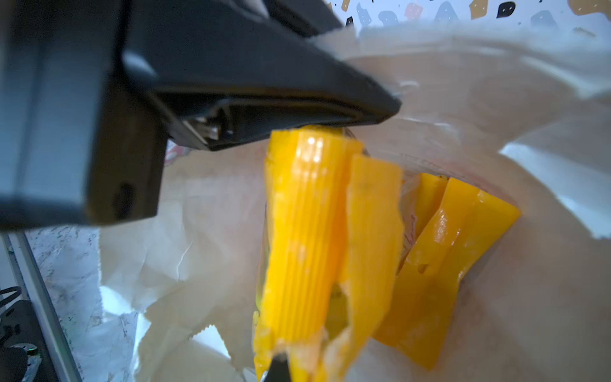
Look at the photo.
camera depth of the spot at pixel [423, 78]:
6.6 centimeters.
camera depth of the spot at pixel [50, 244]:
37.8 centimeters.
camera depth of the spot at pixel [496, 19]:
35.8 centimeters.
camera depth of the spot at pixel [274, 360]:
5.8 centimeters.
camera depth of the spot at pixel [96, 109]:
3.7 centimeters.
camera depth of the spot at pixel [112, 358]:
27.7 centimeters.
